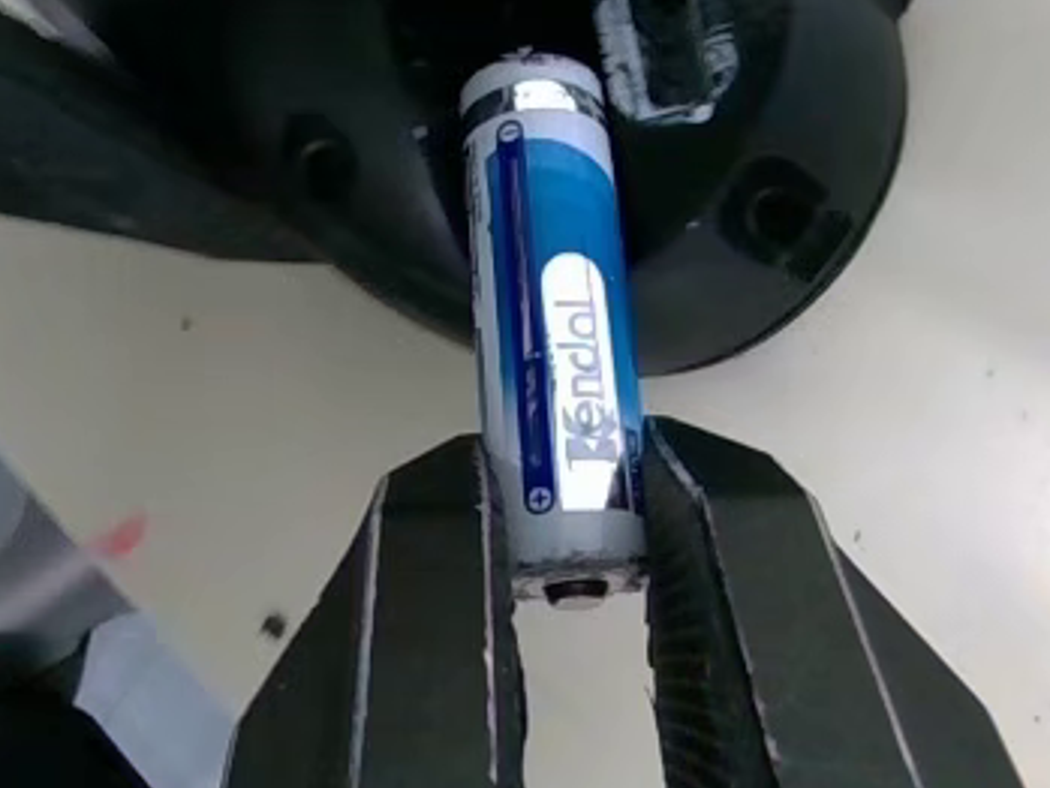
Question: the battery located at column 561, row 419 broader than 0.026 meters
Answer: no

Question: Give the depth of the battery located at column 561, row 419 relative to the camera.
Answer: 3.7 inches

